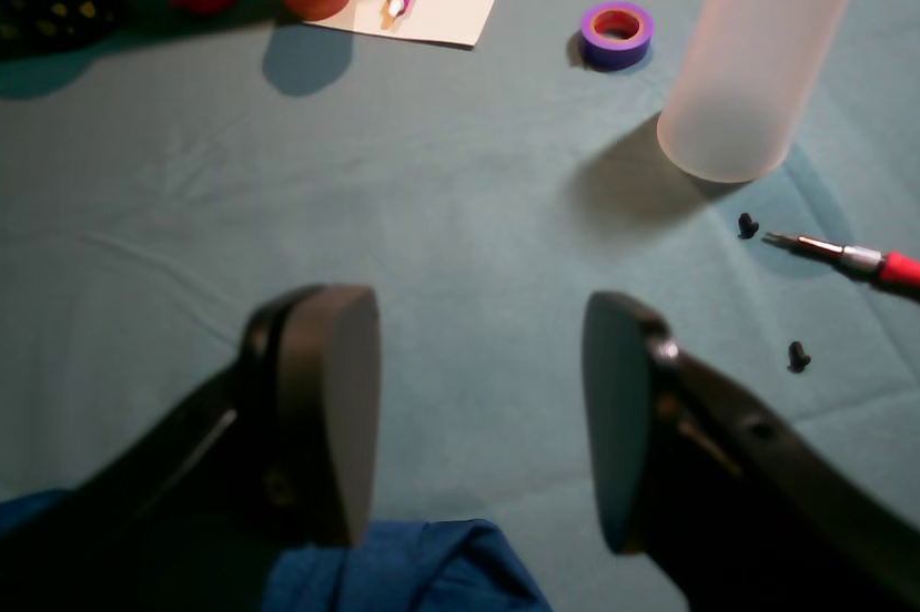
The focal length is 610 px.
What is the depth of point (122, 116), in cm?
42.1
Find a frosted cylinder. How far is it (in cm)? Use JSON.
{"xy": [772, 7], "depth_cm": 28.9}
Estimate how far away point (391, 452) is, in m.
0.305
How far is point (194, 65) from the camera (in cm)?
44.1
